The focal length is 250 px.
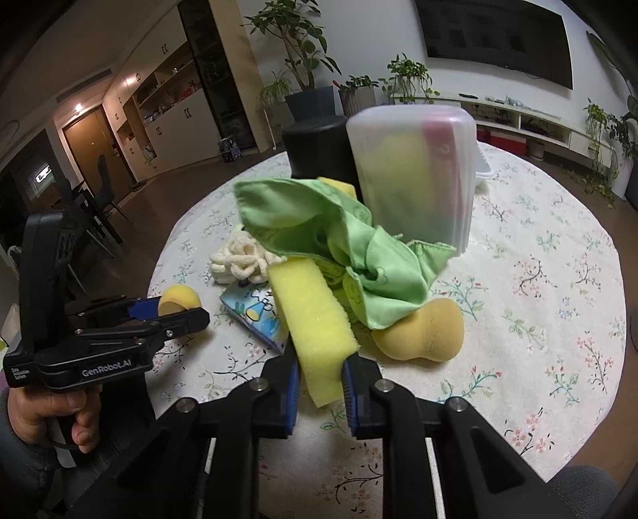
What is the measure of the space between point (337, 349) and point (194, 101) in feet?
10.42

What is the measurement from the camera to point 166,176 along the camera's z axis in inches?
122.74

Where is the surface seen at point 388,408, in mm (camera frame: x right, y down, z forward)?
(21, 41, 66)

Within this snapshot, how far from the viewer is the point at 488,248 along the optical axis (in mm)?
194

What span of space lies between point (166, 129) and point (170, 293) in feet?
12.17

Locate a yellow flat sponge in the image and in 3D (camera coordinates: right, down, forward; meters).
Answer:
(314, 319), at (-0.002, 0.018, 0.102)

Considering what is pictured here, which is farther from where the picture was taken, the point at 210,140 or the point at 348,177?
the point at 210,140

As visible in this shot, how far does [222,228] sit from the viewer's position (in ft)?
1.07

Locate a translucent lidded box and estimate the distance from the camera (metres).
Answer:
(414, 171), 0.160 metres

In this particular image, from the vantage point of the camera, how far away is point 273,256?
0.17m

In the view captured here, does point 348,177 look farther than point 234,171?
No

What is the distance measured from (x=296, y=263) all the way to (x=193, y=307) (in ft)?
0.35

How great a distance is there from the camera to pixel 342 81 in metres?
1.57

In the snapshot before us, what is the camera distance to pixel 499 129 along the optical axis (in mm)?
1248

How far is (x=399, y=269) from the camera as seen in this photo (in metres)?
0.11

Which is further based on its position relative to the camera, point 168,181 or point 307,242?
point 168,181

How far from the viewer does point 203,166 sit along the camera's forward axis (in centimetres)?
264.4

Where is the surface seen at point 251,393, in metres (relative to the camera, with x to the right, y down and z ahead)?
(-0.022, 0.037, 0.070)

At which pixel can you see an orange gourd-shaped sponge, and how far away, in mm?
(422, 331), 126 mm

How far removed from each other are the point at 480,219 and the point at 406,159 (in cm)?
13.4

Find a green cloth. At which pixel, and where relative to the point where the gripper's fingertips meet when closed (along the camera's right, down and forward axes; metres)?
(339, 248), offset (0.008, -0.050, -0.019)
